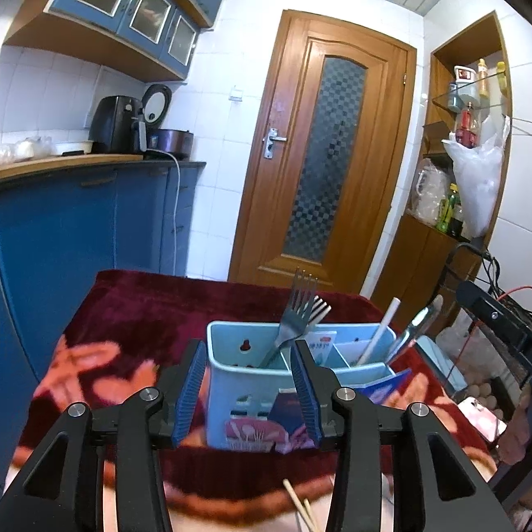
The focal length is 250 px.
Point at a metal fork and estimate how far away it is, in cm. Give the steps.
Pixel: (297, 314)
Endpoints: (281, 318), (305, 328)
Size in the image = √((305 - 281)² + (328 - 318)²) = 26 px
Physical size ≈ 2.3 cm
Depth = focal length × physical size / size in the image = 250 × 2.3 / 26 = 22.1 cm
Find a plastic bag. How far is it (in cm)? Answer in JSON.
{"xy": [429, 189], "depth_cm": 96.5}
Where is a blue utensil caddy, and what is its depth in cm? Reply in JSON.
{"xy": [243, 394], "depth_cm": 17.2}
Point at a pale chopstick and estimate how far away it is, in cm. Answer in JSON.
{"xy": [286, 483], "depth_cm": 16.8}
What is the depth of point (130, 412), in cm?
6.4
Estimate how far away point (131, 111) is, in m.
0.820
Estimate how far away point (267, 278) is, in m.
1.581
